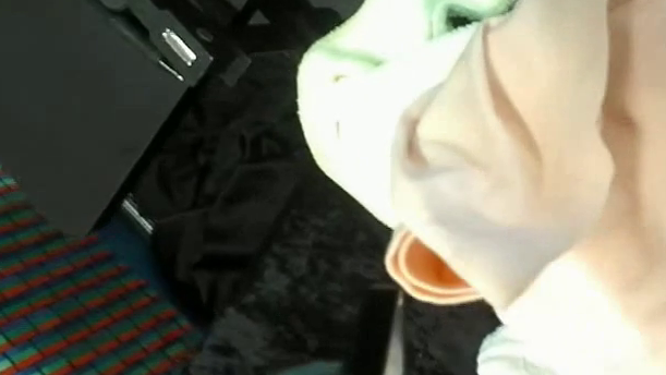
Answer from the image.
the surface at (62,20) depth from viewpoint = 18.5 in.
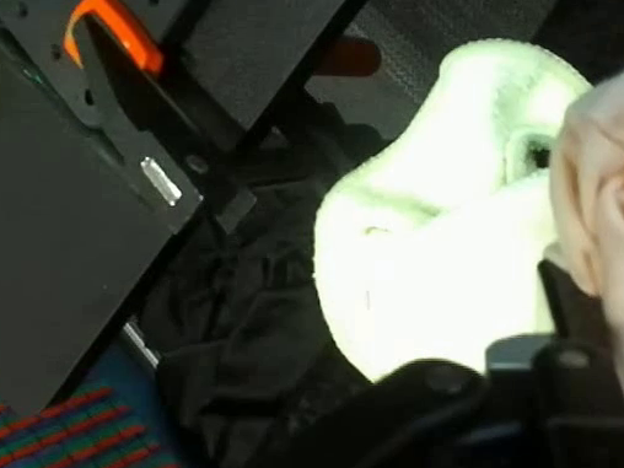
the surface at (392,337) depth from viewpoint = 11.0 in.
